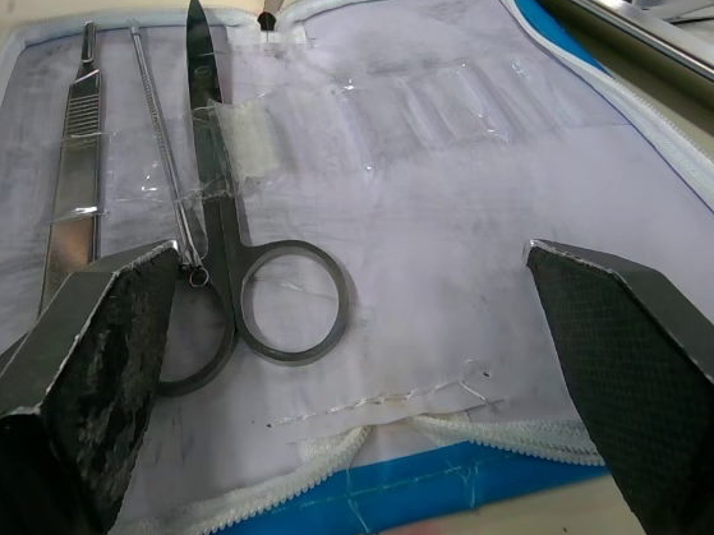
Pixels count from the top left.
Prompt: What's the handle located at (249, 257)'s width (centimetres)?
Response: 2.3

